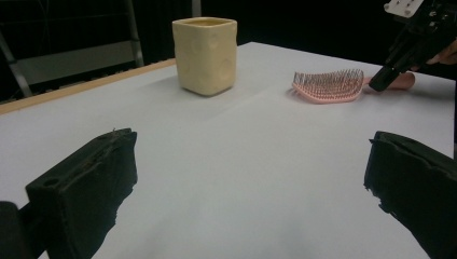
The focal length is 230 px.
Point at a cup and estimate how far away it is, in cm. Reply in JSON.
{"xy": [204, 35], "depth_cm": 33.0}
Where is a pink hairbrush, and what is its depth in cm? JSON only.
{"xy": [332, 87], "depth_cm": 39.1}
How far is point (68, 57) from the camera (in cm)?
151.2
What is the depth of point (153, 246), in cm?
17.2
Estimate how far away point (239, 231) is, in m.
0.184
